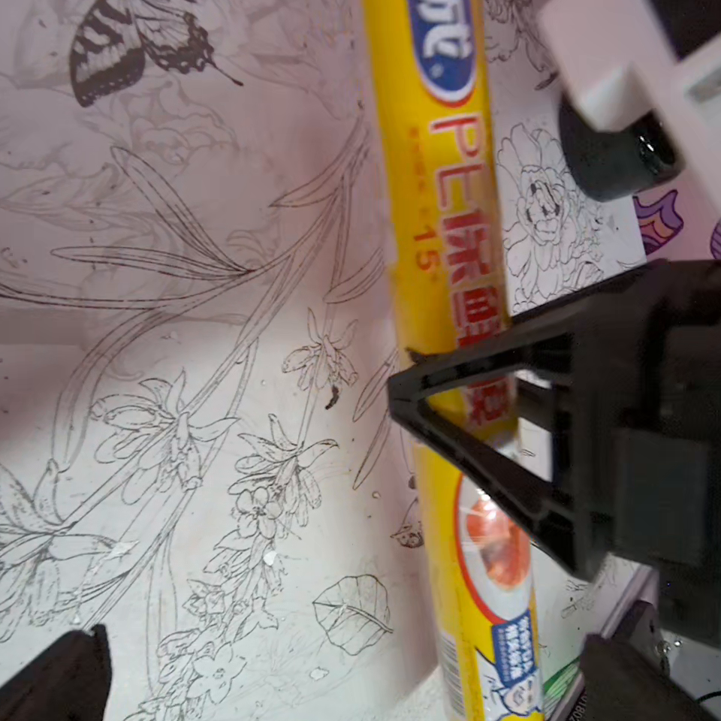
- Quick one: gripper-relative move to the gripped roll located at <454, 248>, all three components? Reply in plain English.
- Move 3.2 cm to the right, 5.1 cm up and 9.0 cm forward.
